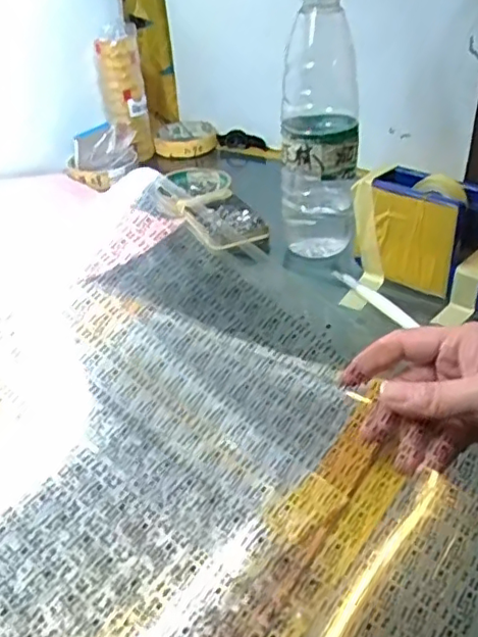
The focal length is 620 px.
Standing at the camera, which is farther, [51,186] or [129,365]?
[51,186]

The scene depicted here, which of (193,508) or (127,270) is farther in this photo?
(127,270)

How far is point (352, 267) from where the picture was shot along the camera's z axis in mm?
547

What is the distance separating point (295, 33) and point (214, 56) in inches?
12.33

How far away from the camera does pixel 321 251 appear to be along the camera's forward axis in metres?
0.58

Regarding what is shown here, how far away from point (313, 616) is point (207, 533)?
60 mm

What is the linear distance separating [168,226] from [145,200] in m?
0.02

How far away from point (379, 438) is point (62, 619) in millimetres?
183

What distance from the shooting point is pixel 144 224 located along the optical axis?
39.9 cm

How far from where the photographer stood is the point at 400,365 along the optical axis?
0.37 m

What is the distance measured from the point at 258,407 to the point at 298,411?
2.3 centimetres

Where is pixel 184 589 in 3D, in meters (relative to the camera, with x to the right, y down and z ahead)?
(-0.024, 0.119, 0.271)

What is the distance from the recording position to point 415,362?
0.37 meters

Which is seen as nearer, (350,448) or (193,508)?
(193,508)

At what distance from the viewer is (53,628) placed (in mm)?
252

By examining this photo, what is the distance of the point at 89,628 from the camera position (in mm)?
254

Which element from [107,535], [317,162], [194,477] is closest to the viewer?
[107,535]

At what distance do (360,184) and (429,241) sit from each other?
74 millimetres

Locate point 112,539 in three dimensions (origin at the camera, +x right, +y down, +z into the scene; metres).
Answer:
(-0.058, 0.101, 0.283)

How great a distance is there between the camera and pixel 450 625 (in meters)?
0.28

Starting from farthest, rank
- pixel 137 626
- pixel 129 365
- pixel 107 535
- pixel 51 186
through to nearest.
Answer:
pixel 51 186 > pixel 129 365 > pixel 107 535 > pixel 137 626

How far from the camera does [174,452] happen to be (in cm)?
32.2

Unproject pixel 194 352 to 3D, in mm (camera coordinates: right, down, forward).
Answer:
(-26, 20, 363)
